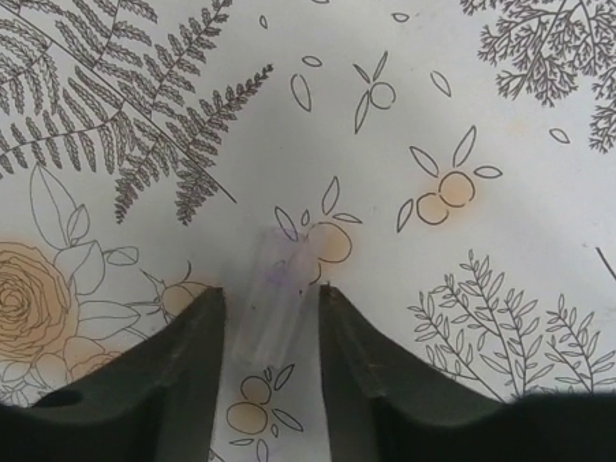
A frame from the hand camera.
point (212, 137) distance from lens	14cm
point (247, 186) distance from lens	15cm
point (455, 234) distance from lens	15cm
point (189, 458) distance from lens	8cm
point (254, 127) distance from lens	14cm
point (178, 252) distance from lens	15cm
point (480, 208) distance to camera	15cm
